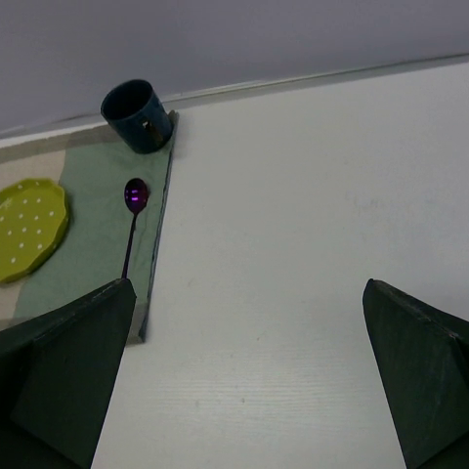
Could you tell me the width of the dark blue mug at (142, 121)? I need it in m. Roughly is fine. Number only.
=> 0.08
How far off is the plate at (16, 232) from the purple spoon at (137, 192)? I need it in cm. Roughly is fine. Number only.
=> 22
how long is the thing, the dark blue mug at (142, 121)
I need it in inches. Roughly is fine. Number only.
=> 5
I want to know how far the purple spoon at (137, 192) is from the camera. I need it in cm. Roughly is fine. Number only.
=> 58
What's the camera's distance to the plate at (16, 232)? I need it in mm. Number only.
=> 619
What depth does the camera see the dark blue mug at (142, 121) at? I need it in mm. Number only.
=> 579
